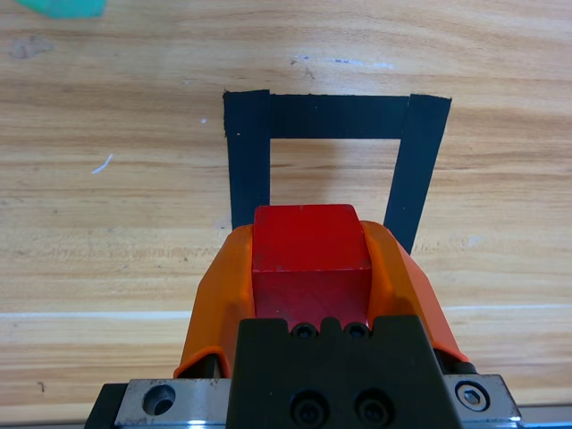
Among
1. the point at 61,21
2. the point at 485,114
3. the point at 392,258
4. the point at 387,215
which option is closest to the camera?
the point at 392,258

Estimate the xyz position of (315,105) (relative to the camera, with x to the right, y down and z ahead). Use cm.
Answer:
(1.4, -5.0, 15.7)

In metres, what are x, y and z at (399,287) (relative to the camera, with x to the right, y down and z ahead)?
(0.032, 0.020, 0.099)

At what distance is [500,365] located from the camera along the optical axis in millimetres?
261

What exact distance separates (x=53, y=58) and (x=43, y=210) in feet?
0.247

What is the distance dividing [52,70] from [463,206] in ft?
0.671

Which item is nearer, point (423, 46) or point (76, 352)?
point (423, 46)

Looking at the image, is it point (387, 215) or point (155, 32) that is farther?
point (387, 215)

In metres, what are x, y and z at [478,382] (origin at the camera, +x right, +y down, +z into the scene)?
(0.041, 0.035, 0.074)

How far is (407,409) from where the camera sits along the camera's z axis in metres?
0.061

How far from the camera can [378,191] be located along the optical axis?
18.1 centimetres

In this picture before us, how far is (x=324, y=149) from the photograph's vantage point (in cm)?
16.8

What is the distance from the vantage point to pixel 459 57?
0.491ft

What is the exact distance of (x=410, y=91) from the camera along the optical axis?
0.156 meters

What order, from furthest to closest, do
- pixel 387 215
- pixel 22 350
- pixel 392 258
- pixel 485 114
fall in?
pixel 22 350 > pixel 387 215 > pixel 485 114 > pixel 392 258

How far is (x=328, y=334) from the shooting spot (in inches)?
3.06

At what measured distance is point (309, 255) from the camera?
0.385 feet

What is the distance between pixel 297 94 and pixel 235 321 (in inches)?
4.06

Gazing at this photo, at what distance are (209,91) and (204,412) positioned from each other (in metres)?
0.125

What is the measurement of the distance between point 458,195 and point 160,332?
19.4 cm

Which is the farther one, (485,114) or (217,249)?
(217,249)

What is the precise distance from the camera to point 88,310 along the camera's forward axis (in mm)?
210

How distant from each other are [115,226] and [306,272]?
119 mm
